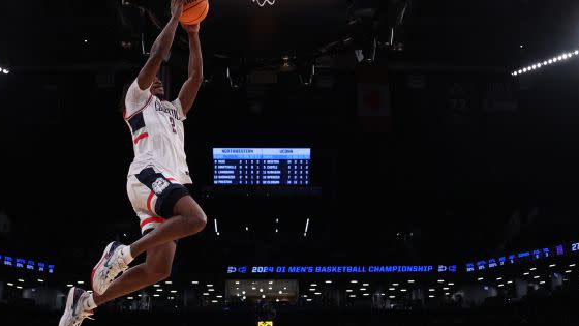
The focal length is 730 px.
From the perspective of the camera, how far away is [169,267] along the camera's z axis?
19.6ft

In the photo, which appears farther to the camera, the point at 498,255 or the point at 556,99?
the point at 498,255

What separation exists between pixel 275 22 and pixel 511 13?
7525 mm

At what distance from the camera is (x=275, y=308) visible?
34.3 meters

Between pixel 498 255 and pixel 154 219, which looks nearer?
pixel 154 219

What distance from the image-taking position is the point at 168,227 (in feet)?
18.8

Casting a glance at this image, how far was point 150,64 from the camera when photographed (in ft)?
20.2

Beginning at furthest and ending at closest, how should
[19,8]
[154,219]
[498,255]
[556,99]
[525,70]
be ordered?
1. [498,255]
2. [556,99]
3. [525,70]
4. [19,8]
5. [154,219]

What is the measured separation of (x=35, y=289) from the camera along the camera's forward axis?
34199mm

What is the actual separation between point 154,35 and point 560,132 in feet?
64.0

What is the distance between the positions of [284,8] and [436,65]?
28.3 ft

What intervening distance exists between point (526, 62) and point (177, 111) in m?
17.6

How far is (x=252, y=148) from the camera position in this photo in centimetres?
2500

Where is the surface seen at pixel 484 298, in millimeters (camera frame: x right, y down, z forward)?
(9441, 6594, 35841)

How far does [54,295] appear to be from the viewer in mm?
34380

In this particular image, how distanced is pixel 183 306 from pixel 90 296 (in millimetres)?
28627

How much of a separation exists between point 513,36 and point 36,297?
2455 centimetres

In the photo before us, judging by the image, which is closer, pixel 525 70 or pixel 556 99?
pixel 525 70

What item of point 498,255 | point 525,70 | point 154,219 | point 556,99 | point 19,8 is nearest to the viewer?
point 154,219

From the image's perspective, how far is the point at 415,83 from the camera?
71.8ft

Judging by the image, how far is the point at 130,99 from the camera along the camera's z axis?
255 inches

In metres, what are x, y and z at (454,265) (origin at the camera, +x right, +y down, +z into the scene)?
(8.01, 5.00, 35.94)

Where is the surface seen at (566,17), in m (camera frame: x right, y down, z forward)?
(7.27, -3.82, 19.90)
